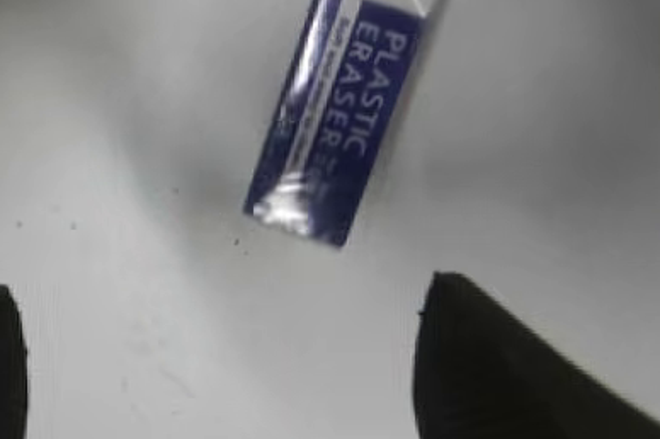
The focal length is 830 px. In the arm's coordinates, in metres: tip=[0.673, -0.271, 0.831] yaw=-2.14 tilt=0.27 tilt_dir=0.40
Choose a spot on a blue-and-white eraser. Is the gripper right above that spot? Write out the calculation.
Blue-and-white eraser: at (375, 2)
Going straight down, the gripper lands at: (262, 255)
Offset right in the image ~ 0.018 m
Offset up in the image ~ 0.047 m
Image right, in the arm's axes = (cos(yaw), sin(yaw)) = (cos(-2.14), sin(-2.14)) = (-0.539, -0.842)
Image up, in the arm's axes = (-sin(yaw), cos(yaw)) = (0.842, -0.539)
Move = offset right * image right + offset up * image up = 0.018 * (-0.539, -0.842) + 0.047 * (0.842, -0.539) = (0.030, -0.040) m
Goal = tip + move = (0.673, -0.271) + (0.030, -0.040) = (0.703, -0.311) m
Distance to move = sqrt(0.030**2 + (-0.040)**2) = 0.050 m
Lined up (within 0.02 m)? 0.050 >= 0.02, so no
